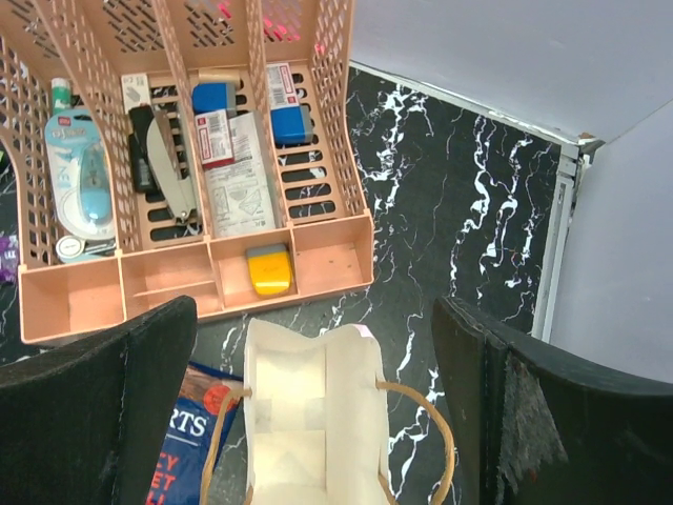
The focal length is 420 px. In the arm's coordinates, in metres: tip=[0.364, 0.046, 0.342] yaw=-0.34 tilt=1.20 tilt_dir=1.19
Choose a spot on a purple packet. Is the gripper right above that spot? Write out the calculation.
Purple packet: pixel (7, 242)
Spot straight below the gripper: (289, 362)
Offset right in the image ≈ -0.294 m
Offset up in the image ≈ 0.117 m
Image right, in the arm's axes = (cos(yaw), sin(yaw)) = (cos(-0.34), sin(-0.34)) = (0.943, -0.333)
Image up, in the arm's axes = (-sin(yaw), cos(yaw)) = (0.333, 0.943)
Move = offset right · image right + offset up · image up = -0.294 · (0.943, -0.333) + 0.117 · (0.333, 0.943) = (-0.238, 0.208) m
Target = tip + move = (0.364, 0.046) + (-0.238, 0.208) = (0.126, 0.254) m
Distance to move = √((-0.238)² + 0.208²) = 0.316 m
Lined up (within 0.02 m)? 0.316 ≥ 0.02, so no
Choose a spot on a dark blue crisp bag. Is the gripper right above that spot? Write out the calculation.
Dark blue crisp bag: pixel (176, 483)
Spot straight below the gripper: (289, 362)
Offset right in the image ≈ -0.107 m
Offset up in the image ≈ -0.116 m
Image right, in the arm's axes = (cos(yaw), sin(yaw)) = (cos(-0.34), sin(-0.34)) = (0.943, -0.333)
Image up, in the arm's axes = (-sin(yaw), cos(yaw)) = (0.333, 0.943)
Move = offset right · image right + offset up · image up = -0.107 · (0.943, -0.333) + (-0.116) · (0.333, 0.943) = (-0.140, -0.074) m
Target = tip + move = (0.364, 0.046) + (-0.140, -0.074) = (0.224, -0.028) m
Distance to move = √((-0.140)² + (-0.074)²) = 0.158 m
Lined up (within 0.02 m)? 0.158 ≥ 0.02, so no
